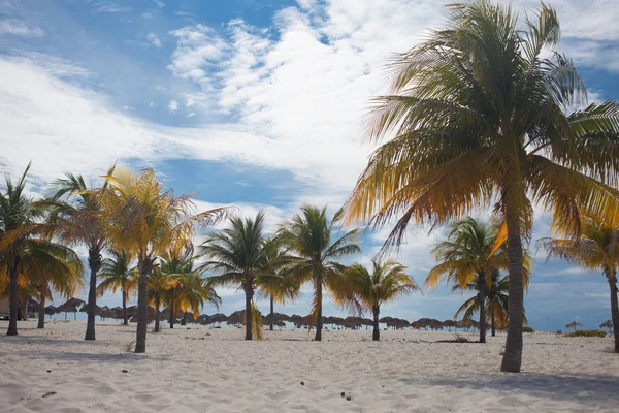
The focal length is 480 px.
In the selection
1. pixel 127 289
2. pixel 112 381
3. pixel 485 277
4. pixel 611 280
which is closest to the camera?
pixel 112 381

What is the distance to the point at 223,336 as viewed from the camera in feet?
88.1

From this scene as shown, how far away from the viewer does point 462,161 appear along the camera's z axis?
9.41m

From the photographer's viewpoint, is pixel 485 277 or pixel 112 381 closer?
pixel 112 381

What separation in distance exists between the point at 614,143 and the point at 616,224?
1.90 meters

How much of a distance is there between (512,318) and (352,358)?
413 centimetres

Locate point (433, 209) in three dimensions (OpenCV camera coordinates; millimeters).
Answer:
(2633, 55, 10070)

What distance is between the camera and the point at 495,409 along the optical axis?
5.49 metres

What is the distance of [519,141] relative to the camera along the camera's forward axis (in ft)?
32.4

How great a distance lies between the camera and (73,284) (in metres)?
19.8

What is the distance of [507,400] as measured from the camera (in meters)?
5.98

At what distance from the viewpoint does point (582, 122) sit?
32.9 feet

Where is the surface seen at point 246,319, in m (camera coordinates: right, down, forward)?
(-3.18, 5.66, 23.84)

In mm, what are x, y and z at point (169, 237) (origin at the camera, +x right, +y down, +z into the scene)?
(-3985, 897, 13555)

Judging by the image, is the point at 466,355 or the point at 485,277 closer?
the point at 466,355

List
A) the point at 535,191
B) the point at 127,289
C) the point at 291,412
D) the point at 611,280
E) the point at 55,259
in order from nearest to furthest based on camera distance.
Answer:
the point at 291,412, the point at 535,191, the point at 611,280, the point at 55,259, the point at 127,289

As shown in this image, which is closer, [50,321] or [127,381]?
[127,381]

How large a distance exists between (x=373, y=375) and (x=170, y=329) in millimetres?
27482

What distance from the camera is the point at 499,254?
22.4 metres

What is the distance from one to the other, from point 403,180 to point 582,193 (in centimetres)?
353

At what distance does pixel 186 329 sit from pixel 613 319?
27.4 meters

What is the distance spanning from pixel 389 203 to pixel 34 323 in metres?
29.8

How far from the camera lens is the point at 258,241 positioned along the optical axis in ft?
82.5
